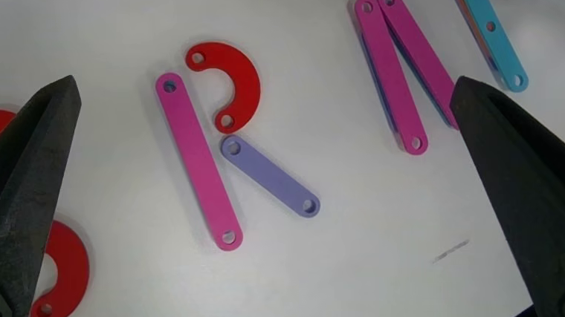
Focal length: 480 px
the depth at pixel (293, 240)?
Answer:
36.6 centimetres
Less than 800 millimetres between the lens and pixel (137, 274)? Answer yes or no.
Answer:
yes
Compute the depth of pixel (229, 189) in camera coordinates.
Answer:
35.1 centimetres
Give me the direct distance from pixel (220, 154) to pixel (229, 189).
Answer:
2.7 centimetres
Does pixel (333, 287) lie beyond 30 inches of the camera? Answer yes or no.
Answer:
no
